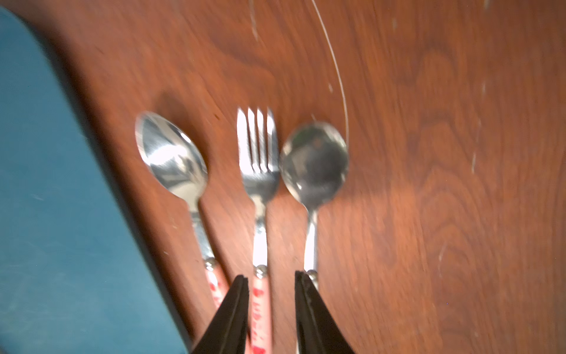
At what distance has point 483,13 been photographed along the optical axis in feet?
0.292

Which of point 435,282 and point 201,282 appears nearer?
point 435,282

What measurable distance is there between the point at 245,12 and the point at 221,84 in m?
0.034

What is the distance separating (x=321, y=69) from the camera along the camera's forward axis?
0.334ft

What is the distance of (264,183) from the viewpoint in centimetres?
11.9

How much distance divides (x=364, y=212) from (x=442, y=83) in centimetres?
7.3

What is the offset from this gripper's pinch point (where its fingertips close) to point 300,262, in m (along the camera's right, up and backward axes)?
(0.016, -0.005, -0.039)

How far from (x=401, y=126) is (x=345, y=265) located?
0.279ft

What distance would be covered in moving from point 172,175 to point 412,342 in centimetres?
19.4

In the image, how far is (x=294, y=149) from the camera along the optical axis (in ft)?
0.331

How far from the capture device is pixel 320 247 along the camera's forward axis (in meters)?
0.128

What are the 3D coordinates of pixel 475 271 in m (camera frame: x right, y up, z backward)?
(0.123, -0.055, -0.121)

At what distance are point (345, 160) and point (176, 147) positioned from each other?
0.300 ft

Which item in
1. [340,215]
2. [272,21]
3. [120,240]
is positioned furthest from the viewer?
[120,240]

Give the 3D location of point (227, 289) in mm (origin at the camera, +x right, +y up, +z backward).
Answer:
(-34, -76, -141)

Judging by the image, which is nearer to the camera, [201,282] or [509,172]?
[509,172]

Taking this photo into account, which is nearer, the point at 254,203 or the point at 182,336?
the point at 254,203

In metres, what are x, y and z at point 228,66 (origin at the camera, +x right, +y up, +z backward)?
(-0.025, 0.054, -0.107)

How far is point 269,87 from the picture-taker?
0.350ft

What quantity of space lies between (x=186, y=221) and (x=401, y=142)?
140mm

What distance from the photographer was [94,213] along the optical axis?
0.138m

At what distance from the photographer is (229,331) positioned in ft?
0.198

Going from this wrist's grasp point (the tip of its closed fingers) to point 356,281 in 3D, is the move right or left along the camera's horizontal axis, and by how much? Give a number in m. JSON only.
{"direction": "right", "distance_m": 0.053}

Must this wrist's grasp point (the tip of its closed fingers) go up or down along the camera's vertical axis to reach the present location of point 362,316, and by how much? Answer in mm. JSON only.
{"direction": "down", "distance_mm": 43}

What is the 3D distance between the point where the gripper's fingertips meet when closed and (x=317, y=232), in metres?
0.043

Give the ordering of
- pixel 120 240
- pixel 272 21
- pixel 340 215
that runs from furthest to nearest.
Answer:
pixel 120 240 → pixel 340 215 → pixel 272 21

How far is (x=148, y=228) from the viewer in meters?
0.141
